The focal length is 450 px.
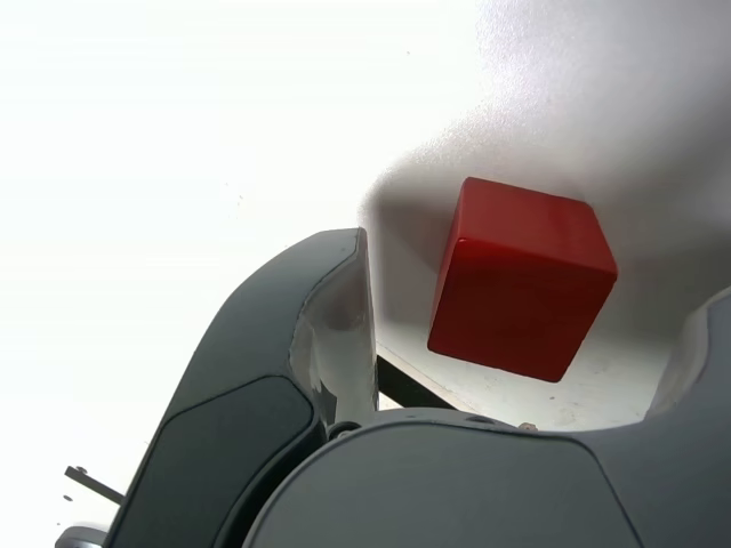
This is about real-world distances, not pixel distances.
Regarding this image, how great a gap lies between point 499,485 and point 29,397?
1.105ft

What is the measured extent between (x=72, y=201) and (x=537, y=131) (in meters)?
0.18

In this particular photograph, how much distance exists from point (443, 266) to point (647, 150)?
0.217 ft

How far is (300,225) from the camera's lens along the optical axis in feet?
0.55

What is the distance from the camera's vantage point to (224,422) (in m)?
0.07

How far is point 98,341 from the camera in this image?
0.24m

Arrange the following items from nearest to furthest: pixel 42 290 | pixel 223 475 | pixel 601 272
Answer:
1. pixel 223 475
2. pixel 601 272
3. pixel 42 290

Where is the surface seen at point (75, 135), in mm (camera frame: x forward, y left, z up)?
(168, 109, 53)

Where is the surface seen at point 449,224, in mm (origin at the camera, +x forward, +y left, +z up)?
(153, -30, 17)

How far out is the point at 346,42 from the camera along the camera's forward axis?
12.9 cm

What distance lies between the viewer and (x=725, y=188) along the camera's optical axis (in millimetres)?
126

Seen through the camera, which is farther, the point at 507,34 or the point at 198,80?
the point at 198,80

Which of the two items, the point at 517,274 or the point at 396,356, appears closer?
the point at 517,274

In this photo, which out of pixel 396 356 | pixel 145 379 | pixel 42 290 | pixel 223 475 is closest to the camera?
pixel 223 475

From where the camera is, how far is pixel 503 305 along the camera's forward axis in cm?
11.8

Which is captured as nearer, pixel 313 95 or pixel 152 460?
pixel 152 460

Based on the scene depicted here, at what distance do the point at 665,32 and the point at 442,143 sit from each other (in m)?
0.06

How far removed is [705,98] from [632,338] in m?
0.08

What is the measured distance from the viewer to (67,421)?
294 mm

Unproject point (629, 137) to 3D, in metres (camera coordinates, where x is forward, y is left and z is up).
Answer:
(0.125, -0.076, 0.039)

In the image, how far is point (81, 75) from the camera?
0.15 metres

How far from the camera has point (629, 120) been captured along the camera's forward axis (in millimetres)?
123
